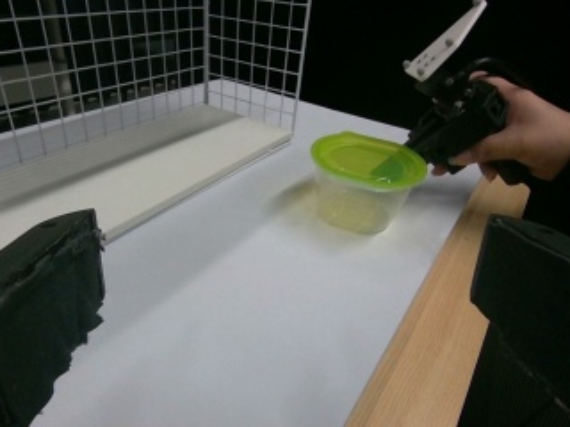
Query: What's the distance to the surface at [423, 173] from the camera position, in centimeters?
Result: 33.9 centimetres.
Query: How far off is the surface at [275, 280] from whoever took this picture, in centimeters?
Result: 29.7 centimetres.
Query: Is the surface at [179, 198] set back farther from the camera than the surface at [257, 118]?
Result: Nope.
Query: In terms of depth, which comes first from the camera: the surface at [236, 125] or the yellow-green lid at [366, 178]?
Result: The yellow-green lid at [366, 178].
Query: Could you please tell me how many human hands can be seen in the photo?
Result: There is one human hand in view.
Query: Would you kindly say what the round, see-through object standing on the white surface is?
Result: A lidded plastic container
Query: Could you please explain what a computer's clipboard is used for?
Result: It temporarily holds copied or cut data so that it can be pasted elsewhere.
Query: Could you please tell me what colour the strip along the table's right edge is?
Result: Light wood brown
